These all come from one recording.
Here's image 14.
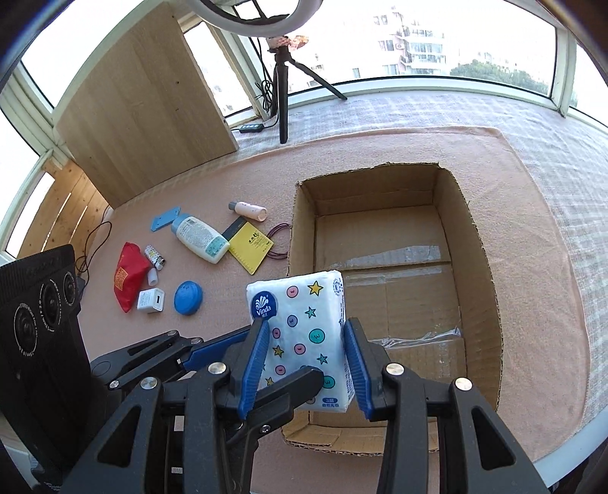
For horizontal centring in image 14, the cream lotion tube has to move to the right.
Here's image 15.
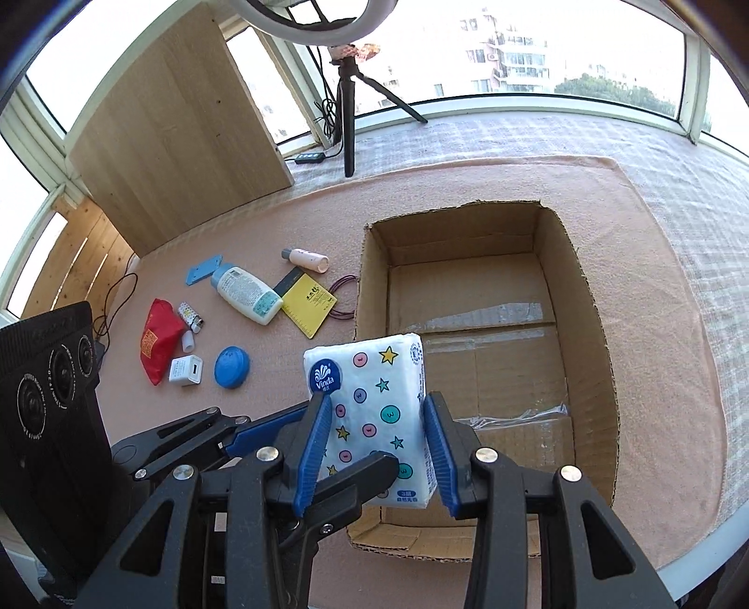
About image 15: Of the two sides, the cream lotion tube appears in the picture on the left.
